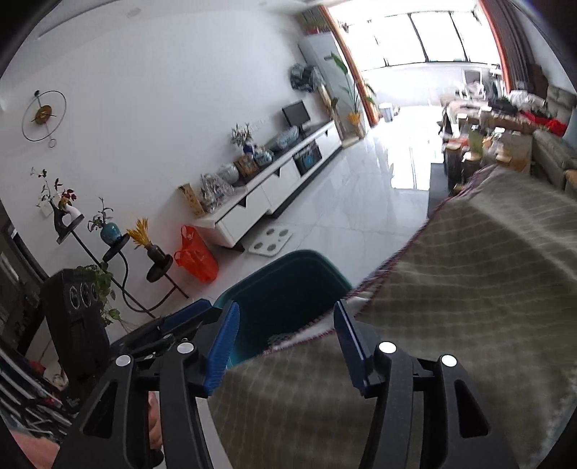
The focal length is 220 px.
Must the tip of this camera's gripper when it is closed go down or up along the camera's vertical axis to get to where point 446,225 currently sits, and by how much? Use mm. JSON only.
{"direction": "up", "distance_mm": 58}

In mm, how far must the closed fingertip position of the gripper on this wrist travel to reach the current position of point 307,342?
56

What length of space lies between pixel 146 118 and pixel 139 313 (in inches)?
57.38

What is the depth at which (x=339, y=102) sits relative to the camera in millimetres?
2482

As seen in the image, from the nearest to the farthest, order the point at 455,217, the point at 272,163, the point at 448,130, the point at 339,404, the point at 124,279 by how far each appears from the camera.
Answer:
the point at 339,404 → the point at 455,217 → the point at 448,130 → the point at 124,279 → the point at 272,163

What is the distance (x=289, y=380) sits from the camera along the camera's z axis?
0.476 feet

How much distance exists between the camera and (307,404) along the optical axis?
0.408ft

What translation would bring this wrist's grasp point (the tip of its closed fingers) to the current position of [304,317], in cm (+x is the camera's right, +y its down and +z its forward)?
(3.5, 9.5, 28.0)

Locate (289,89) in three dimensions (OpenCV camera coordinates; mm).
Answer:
(52, -1955, 2215)

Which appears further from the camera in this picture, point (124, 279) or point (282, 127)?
point (282, 127)

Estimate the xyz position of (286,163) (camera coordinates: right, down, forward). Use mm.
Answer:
(12, -749, 1851)

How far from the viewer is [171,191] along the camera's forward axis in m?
1.48

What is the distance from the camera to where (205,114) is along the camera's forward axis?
155.7cm

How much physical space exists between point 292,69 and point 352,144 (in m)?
1.29

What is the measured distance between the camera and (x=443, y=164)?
84.9 cm

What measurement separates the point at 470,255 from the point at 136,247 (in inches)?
64.66

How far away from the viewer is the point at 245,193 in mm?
1588

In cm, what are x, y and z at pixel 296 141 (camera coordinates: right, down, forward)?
(10.8, -108.7, 206.4)

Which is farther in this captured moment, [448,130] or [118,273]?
[118,273]

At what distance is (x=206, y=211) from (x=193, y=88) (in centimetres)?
112.2

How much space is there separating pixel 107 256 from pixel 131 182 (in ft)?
1.85

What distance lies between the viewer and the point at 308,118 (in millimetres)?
2369

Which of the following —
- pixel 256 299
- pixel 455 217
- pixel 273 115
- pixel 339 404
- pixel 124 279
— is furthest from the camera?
pixel 273 115

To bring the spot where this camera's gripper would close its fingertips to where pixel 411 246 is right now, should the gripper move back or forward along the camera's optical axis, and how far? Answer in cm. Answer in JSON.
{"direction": "forward", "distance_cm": 5.0}

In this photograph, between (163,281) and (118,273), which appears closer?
(118,273)

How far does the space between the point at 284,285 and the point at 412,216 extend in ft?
3.98

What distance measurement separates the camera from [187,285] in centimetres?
161.9
